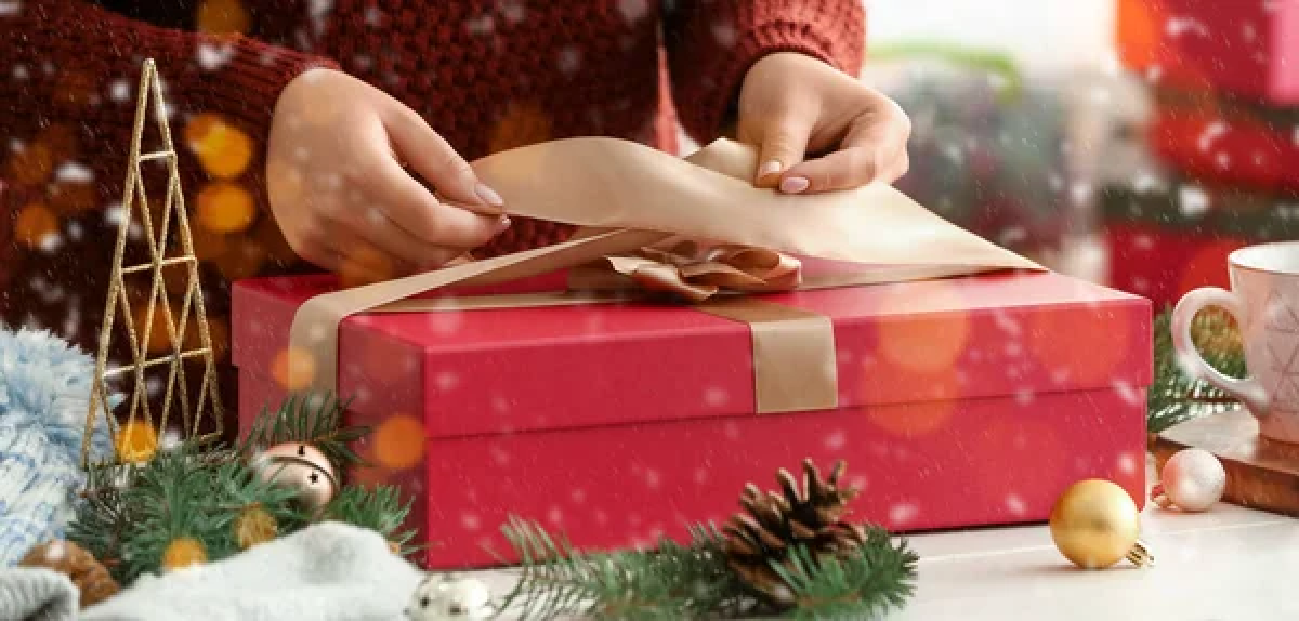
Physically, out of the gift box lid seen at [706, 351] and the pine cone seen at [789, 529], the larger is the gift box lid.
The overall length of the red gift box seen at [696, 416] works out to 41 centimetres.
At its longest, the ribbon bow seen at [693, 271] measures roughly 11 centimetres.
